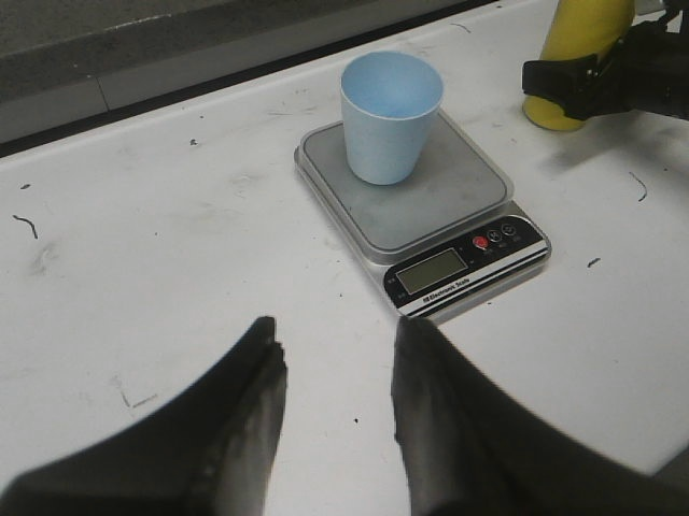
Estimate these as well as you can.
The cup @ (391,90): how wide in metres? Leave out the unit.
0.066
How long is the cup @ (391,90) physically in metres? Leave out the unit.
0.100
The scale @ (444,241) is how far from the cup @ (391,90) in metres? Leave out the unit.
0.127
